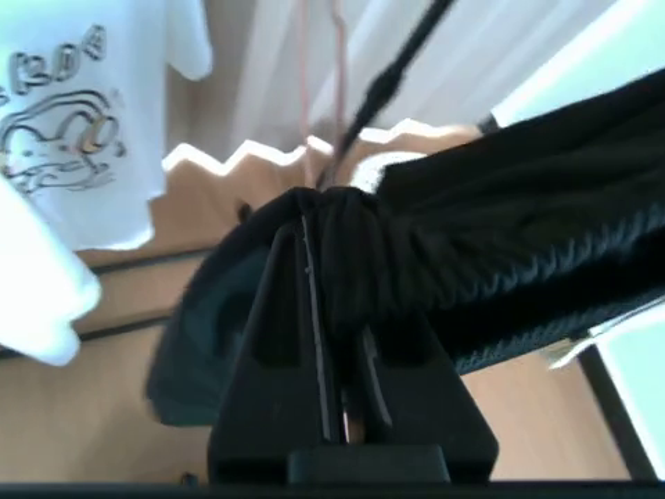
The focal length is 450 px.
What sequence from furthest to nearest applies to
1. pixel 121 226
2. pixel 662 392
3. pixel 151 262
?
pixel 662 392 > pixel 151 262 > pixel 121 226

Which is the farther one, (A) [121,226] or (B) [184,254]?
(B) [184,254]

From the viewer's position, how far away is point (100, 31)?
408mm

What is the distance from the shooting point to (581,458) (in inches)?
57.62

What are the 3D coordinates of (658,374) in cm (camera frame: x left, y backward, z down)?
(-94.6, -140.0, 36.6)

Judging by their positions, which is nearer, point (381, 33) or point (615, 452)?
point (381, 33)

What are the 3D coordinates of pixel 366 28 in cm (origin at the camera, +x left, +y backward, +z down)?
(-7.6, -103.0, -50.1)

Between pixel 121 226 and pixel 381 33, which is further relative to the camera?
pixel 381 33

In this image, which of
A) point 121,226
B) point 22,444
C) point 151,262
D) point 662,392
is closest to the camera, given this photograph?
point 121,226

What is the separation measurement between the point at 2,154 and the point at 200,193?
890 millimetres

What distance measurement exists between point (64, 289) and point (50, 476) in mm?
593

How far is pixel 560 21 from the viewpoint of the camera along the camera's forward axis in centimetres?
123.4

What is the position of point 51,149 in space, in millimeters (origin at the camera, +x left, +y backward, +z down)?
(306, -467, -110)

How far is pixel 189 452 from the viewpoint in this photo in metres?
1.069

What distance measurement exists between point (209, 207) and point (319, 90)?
1.474 feet

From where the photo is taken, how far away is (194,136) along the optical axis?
4.063 feet

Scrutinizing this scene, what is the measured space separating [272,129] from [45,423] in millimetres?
963

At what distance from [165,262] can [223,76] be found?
505 millimetres

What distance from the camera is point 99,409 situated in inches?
40.65

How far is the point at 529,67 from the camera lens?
1.425 m

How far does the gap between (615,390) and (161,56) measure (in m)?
1.627

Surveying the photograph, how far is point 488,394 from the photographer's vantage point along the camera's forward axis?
4.694 ft

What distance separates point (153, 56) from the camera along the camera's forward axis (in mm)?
532
